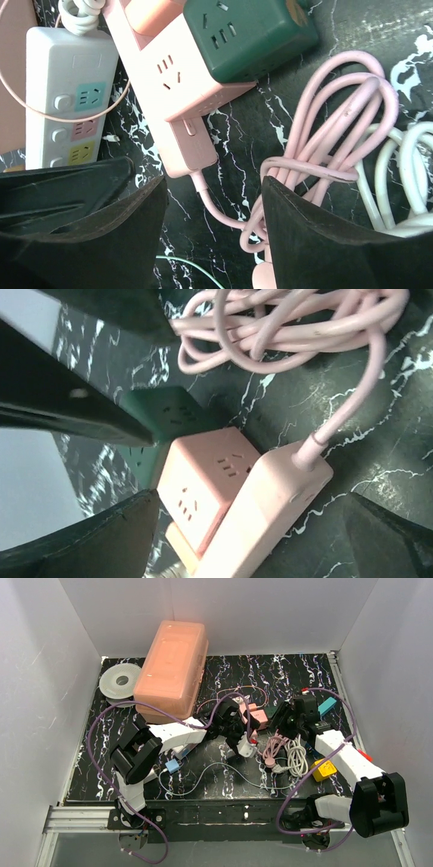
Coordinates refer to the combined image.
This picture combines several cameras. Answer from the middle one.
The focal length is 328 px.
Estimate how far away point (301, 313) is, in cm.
17.8
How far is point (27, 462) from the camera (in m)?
0.57
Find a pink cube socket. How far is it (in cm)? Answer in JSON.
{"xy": [213, 475], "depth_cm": 20.6}
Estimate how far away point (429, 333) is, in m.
0.16
